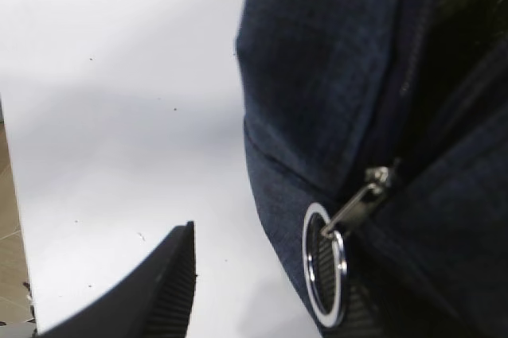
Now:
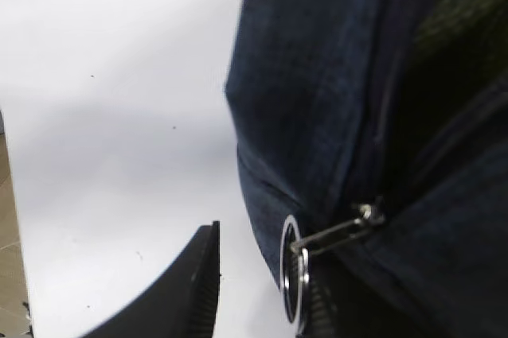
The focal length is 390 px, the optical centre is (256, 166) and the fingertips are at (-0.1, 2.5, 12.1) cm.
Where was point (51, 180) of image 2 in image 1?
[50, 163]
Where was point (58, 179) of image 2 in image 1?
[57, 163]
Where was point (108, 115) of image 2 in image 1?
[107, 98]
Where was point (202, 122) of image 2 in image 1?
[205, 102]
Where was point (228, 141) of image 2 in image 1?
[234, 120]
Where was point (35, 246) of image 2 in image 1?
[35, 228]
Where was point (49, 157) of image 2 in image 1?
[48, 141]
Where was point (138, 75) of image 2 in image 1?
[138, 57]
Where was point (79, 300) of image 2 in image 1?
[79, 279]
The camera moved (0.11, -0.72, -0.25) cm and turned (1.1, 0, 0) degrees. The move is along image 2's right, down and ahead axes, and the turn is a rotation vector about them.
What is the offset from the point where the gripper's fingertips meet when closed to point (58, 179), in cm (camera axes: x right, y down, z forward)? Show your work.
Match in image 1: (57, 163)
Lens distortion: small
Corrected for the turn = (57, 163) rotated by (-1.1, 0, 0) degrees = (57, 170)
Shift in y = 170 - 179 = -9 px, too small to triangulate
Depth by eye ≈ 25.1 cm
Right of the camera = (x - centre x) * depth / focal length = (58 - 256) * 25.1 / 390 = -12.7 cm
Down from the camera = (y - centre y) * depth / focal length = (179 - 166) * 25.1 / 390 = 0.8 cm
From the fingertips = (right, down, depth) - fingertips = (-12.7, 0.8, 25.1) - (-0.1, 2.5, 12.1) = (-12.6, -1.7, 13.0) cm
Would the fingertips close on that exact spot? no
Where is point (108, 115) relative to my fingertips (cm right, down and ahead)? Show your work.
Match in image 1: (107, 98)
Lens distortion: small, but there's too little parallax to triangulate reliably
Depth by eye ≈ 27.4 cm
Right of the camera = (x - centre x) * depth / focal length = (108 - 256) * 27.4 / 390 = -10.4 cm
Down from the camera = (y - centre y) * depth / focal length = (115 - 166) * 27.4 / 390 = -3.6 cm
From the fingertips = (right, down, depth) - fingertips = (-10.4, -3.6, 27.4) - (-0.1, 2.5, 12.1) = (-10.3, -6.1, 15.3) cm
Would the fingertips close on that exact spot? no
